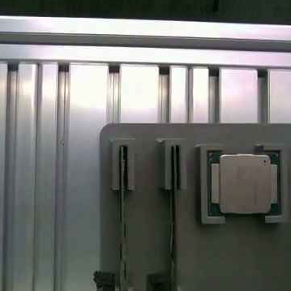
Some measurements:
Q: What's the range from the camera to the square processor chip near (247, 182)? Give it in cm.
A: About 23.7 cm.
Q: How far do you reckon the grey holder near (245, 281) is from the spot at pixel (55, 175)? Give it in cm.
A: About 16.7 cm.
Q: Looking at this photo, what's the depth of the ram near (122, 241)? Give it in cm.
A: About 22.6 cm.
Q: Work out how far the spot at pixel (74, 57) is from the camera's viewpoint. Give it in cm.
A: About 25.0 cm.
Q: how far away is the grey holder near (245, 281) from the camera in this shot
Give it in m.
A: About 0.245 m.
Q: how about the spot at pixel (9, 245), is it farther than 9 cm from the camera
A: Yes.
